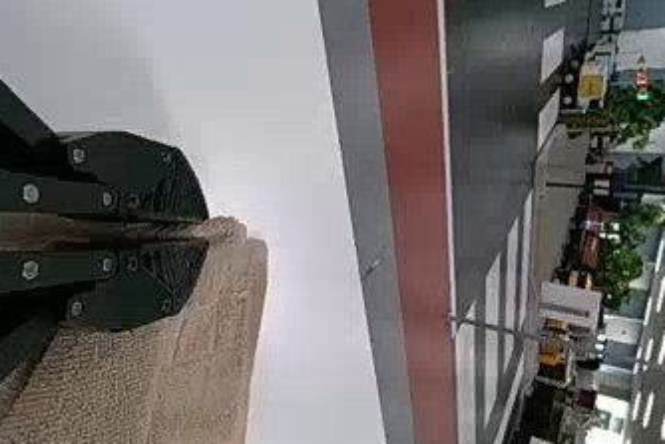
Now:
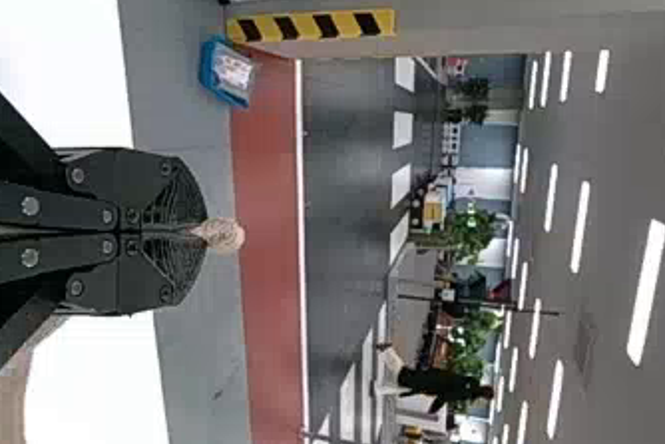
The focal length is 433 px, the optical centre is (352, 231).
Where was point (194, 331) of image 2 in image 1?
hidden
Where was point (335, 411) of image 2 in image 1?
[481, 298]
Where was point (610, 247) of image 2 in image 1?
out of view
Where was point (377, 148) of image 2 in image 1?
[526, 8]
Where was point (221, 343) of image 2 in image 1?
[370, 219]
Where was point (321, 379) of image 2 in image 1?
[467, 266]
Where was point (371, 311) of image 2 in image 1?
[517, 200]
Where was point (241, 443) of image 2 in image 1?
[393, 320]
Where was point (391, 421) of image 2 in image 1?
[534, 313]
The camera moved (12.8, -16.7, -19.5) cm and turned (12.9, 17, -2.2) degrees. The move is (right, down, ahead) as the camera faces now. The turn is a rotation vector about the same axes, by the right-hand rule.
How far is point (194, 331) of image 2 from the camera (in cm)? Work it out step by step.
Match in image 1: hidden, so can't triangulate
Depth by eye ~ 195.6 cm
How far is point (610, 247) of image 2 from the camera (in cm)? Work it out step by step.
Match in image 1: out of view, so can't triangulate
Depth by eye ~ 472.0 cm
